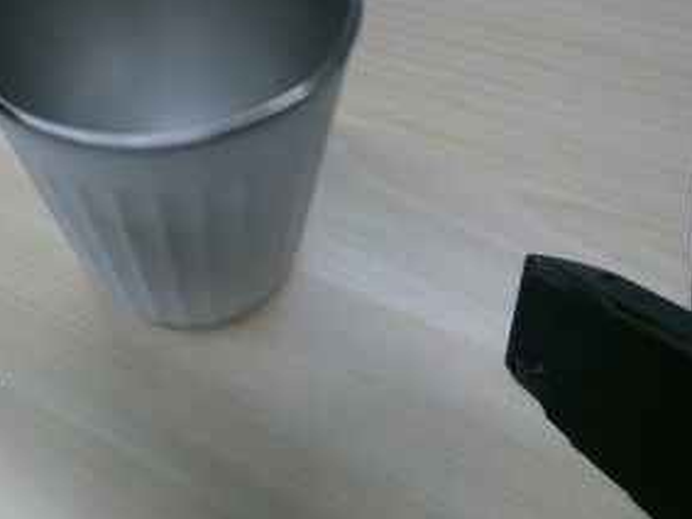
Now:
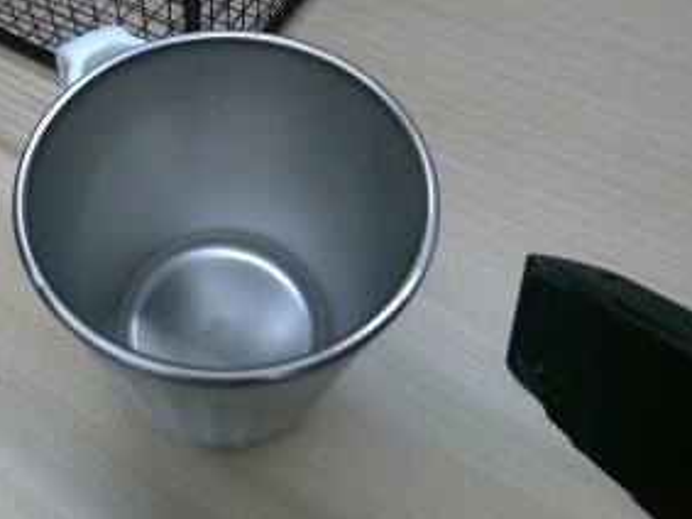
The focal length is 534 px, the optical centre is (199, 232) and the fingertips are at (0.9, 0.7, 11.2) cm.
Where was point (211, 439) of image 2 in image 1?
[182, 319]
